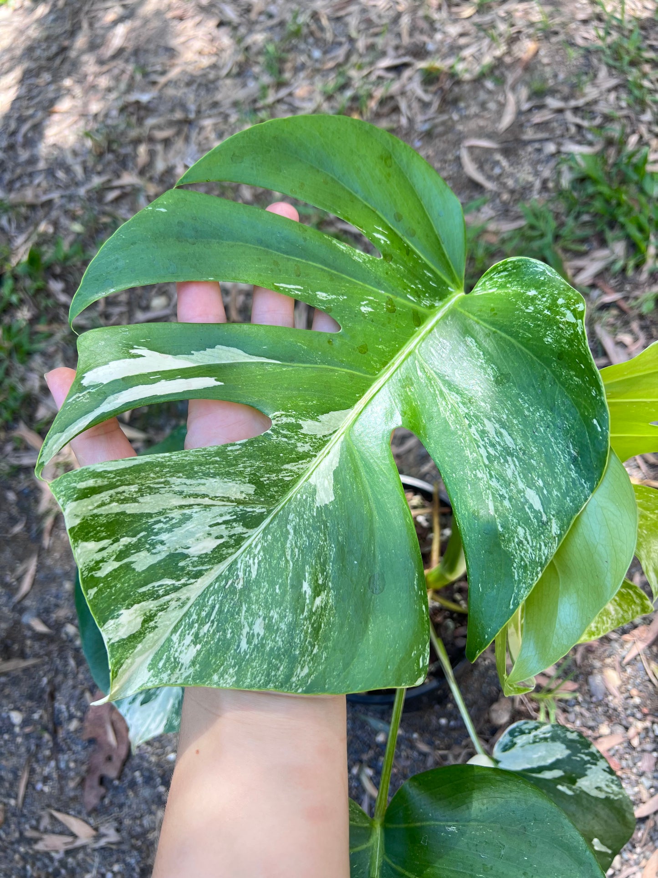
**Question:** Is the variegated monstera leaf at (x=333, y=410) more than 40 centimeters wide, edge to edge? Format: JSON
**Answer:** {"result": false}

